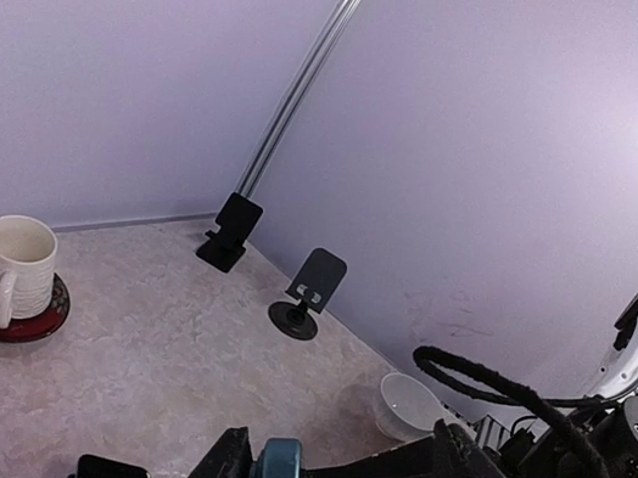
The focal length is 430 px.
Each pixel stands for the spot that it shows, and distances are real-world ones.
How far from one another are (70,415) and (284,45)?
734 millimetres

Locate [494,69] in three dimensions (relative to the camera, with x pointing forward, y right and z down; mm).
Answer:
(717, 327, -317)

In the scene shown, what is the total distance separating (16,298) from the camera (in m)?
0.396

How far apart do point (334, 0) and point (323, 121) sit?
265 millimetres

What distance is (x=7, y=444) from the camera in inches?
11.79

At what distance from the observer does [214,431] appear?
46.4 cm

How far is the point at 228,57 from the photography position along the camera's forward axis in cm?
70.5

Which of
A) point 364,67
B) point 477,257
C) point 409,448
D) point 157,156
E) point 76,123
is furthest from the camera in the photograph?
point 364,67

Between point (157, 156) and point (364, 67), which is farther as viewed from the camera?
point (364, 67)

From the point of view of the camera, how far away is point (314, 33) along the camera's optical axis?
0.836 meters

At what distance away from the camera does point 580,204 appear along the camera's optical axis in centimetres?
67.0

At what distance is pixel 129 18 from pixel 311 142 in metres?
0.493

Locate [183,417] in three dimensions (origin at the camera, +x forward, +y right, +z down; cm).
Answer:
(45.6, -15.9, 20.8)

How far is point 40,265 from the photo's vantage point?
407mm

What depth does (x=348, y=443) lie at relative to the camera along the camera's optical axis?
55.3 cm

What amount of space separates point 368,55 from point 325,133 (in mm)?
190

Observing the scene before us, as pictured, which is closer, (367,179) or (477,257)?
(477,257)

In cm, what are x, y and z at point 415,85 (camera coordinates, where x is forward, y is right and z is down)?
(79.6, 18.9, -30.2)

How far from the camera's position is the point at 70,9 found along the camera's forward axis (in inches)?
16.80

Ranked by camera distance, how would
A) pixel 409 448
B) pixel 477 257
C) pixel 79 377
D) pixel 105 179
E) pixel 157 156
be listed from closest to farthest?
1. pixel 409 448
2. pixel 79 377
3. pixel 105 179
4. pixel 157 156
5. pixel 477 257

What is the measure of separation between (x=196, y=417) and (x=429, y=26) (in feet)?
2.599

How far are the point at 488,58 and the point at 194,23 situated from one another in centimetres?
53.1

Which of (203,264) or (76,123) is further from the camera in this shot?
(203,264)
